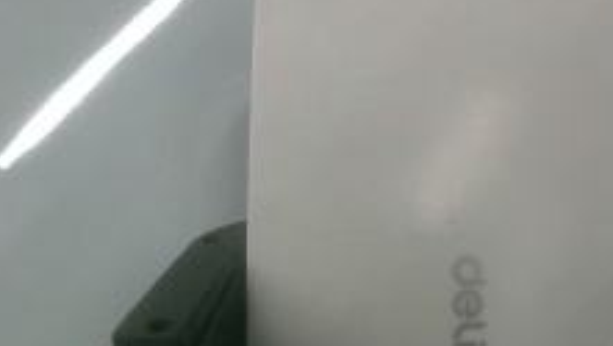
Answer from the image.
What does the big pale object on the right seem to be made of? Probably smooth plastic
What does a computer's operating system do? It manages the computer's hardware and lets other programs run on it.
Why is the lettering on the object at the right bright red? The lettering isn't red; it is grey.
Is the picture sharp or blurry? It is rather blurry, with soft edges and little fine detail.
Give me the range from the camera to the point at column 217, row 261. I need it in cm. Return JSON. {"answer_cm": 8.7}
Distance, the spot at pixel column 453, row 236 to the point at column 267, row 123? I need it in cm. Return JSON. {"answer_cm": 3.1}
